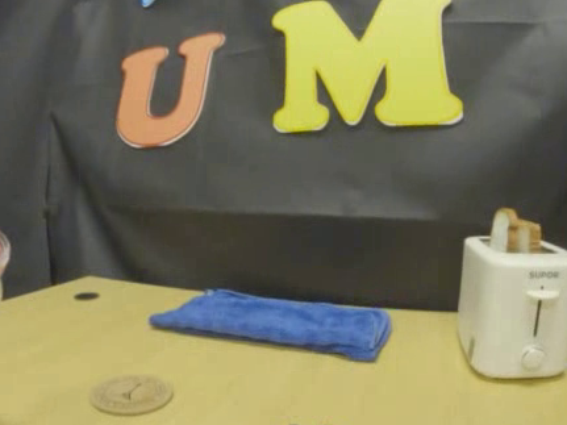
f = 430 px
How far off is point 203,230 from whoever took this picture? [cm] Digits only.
87.2
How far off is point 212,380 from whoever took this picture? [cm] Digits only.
44.7
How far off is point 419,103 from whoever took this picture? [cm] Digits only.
66.5
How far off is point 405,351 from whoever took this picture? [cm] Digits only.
52.4
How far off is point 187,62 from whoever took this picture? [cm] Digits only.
94.9
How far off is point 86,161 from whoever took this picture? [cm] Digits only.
103.4
